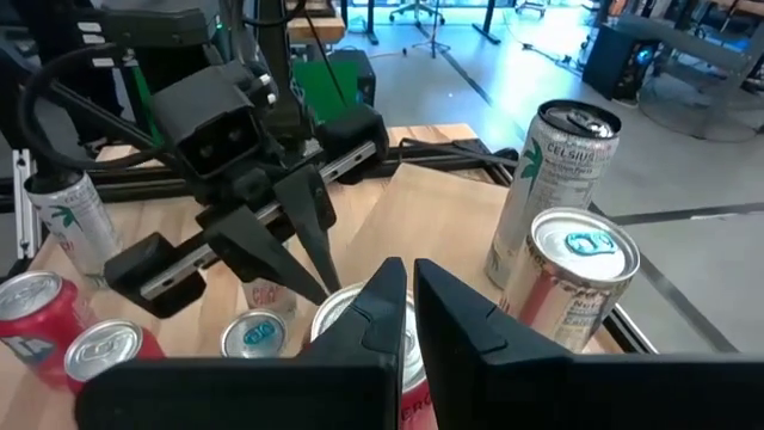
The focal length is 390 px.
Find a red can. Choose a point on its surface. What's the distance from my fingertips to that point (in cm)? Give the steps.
Where the fingertips would meet: pixel (417, 277), depth ≈ 10.9 cm
Red can: pixel (45, 314), depth ≈ 33.6 cm
Ahead = object depth − fingertip depth = 33.6 − 10.9 = 22.7 cm
Right of the fingertips ≈ -30.3 cm
Down from the fingertips ≈ 7.2 cm
Total distance = √(ahead² + right² + down²) = √(22.7² + (-30.3)² + 7.2²) = 38.5 cm
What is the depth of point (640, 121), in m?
2.985
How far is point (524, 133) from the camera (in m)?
2.686
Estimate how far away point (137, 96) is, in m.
1.490
